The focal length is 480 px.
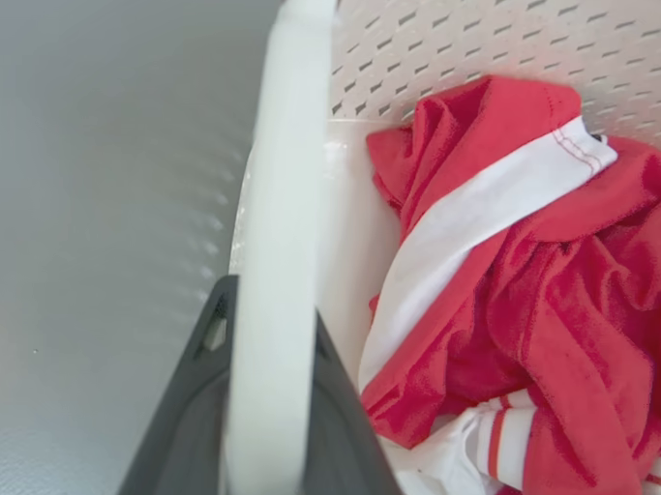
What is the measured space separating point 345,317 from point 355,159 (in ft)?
0.227

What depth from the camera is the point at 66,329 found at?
0.192 m

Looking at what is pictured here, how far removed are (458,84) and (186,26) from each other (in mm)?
126

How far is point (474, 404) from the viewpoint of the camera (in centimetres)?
19.1

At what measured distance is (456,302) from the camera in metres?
0.170

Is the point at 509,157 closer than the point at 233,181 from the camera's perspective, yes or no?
Yes

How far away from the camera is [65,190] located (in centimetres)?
19.3

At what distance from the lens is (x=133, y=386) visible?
0.204m

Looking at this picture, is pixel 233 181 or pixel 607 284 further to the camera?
pixel 233 181

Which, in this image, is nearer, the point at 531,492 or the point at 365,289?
the point at 531,492

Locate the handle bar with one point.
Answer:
[279,220]

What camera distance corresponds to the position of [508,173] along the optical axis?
0.594 ft

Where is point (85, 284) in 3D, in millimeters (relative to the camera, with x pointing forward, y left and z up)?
(196, 109, -17)

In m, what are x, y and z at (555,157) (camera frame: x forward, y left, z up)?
(0.189, -0.081, 0.033)

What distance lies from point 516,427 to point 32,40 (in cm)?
24.9

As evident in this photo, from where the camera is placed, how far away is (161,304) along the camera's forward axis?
0.209 metres

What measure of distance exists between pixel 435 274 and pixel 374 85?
76 millimetres

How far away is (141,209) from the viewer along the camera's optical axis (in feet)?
0.679
